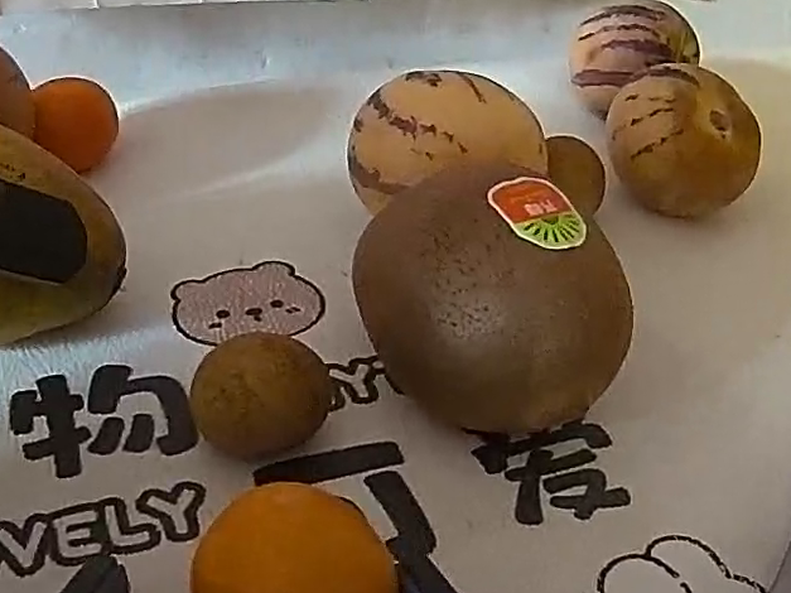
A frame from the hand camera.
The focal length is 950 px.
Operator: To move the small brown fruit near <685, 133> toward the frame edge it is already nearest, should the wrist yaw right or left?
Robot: left
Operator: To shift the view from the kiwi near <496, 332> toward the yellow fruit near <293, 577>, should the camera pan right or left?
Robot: left
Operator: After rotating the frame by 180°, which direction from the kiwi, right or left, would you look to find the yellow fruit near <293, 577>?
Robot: right
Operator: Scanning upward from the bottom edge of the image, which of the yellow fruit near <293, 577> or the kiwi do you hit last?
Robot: the kiwi
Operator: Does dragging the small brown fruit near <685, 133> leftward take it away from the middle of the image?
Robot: no
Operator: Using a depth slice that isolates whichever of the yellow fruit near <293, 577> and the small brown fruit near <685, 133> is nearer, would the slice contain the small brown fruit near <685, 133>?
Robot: no
